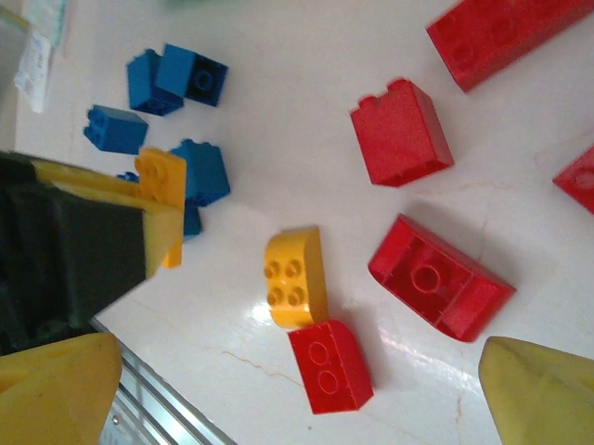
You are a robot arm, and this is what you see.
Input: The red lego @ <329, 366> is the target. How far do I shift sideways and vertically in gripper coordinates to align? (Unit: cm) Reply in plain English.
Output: In the end effector's frame, pointing the fingers straight at the red lego @ <329, 366> calls for a shift of 1.7 centimetres to the right and 8.8 centimetres down.
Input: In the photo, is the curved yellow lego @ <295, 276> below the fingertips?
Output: No.
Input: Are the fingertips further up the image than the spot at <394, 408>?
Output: Yes.
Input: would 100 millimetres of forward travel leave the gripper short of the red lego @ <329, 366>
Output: no
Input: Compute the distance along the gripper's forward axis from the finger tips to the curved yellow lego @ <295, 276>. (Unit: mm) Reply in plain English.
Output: The forward distance from the fingertips along the tool axis to the curved yellow lego @ <295, 276> is 106 millimetres.
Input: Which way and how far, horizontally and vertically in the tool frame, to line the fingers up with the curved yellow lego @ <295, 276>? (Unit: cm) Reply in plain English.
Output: To line the gripper up with the curved yellow lego @ <295, 276> in its own frame, it should move 0.2 centimetres to the left and 5.1 centimetres down.
